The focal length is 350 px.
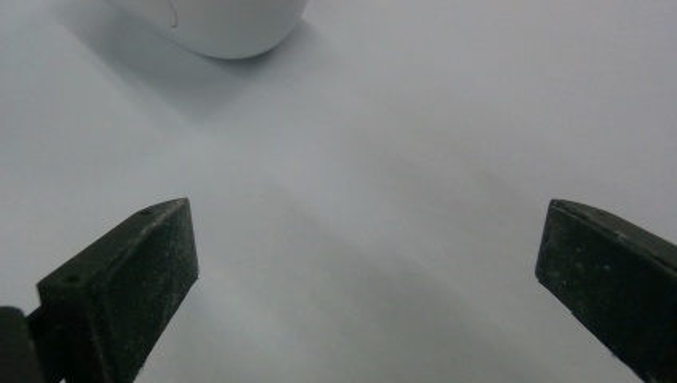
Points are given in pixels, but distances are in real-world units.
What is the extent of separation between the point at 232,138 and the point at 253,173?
0.02 meters

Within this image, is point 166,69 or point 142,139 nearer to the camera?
point 142,139

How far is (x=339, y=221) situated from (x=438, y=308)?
50 millimetres

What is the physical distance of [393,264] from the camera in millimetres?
135

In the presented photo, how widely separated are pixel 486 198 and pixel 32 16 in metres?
0.27

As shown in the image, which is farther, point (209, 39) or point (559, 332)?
point (209, 39)

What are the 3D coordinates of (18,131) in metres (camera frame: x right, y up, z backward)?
(-0.153, 0.029, -0.166)

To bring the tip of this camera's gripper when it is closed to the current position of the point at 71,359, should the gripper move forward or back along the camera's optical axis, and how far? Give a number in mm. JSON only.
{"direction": "back", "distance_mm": 55}

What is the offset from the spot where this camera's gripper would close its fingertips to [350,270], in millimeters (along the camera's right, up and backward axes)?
(-4, -24, -22)

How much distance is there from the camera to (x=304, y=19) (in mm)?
201

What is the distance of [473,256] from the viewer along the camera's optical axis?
137 mm

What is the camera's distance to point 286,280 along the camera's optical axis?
133 millimetres

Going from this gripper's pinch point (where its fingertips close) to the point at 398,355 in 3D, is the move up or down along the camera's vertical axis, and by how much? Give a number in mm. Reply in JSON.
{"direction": "down", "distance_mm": 51}

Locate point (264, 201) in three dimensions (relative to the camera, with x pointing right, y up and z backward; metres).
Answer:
(-0.031, -0.005, -0.148)

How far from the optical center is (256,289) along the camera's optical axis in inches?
5.16

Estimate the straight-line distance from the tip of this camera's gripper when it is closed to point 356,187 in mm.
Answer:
39

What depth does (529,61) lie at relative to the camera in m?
0.18

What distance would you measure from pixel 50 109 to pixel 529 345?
0.777ft

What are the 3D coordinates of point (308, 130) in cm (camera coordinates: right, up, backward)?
(-1.4, 2.9, -16.5)

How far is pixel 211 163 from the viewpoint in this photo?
15.7 cm

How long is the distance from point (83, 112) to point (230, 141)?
0.08m

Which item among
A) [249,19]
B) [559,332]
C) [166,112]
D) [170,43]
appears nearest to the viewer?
[559,332]

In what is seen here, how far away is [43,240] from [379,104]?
0.16m

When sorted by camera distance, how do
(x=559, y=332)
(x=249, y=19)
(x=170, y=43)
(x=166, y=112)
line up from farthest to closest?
(x=170, y=43) > (x=166, y=112) > (x=249, y=19) > (x=559, y=332)

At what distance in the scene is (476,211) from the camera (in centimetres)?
14.5

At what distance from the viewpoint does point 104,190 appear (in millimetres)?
151

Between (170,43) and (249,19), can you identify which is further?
(170,43)
